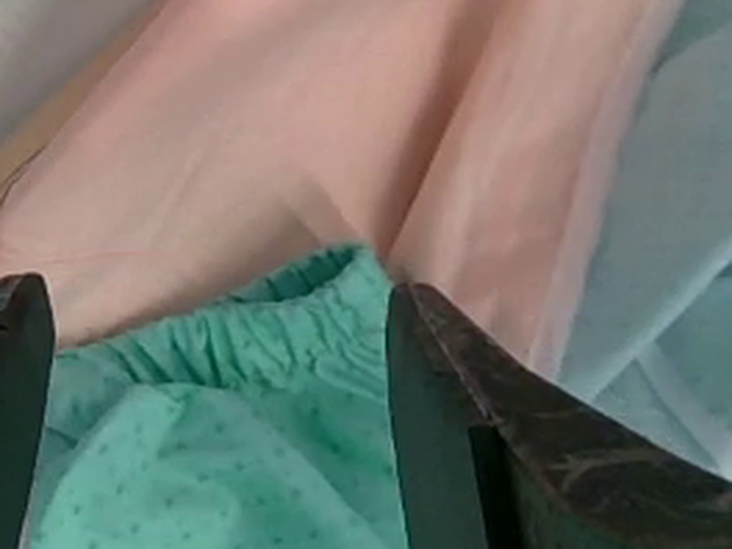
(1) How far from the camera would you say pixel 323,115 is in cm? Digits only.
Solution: 26.4
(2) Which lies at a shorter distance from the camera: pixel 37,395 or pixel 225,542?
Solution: pixel 37,395
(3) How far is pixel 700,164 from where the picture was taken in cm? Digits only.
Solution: 26.7
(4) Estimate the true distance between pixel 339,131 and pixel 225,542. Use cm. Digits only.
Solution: 10.0
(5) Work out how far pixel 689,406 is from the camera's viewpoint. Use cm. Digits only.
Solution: 28.4
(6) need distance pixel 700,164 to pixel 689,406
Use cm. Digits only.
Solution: 6.1
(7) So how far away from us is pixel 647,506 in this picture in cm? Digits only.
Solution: 7.6
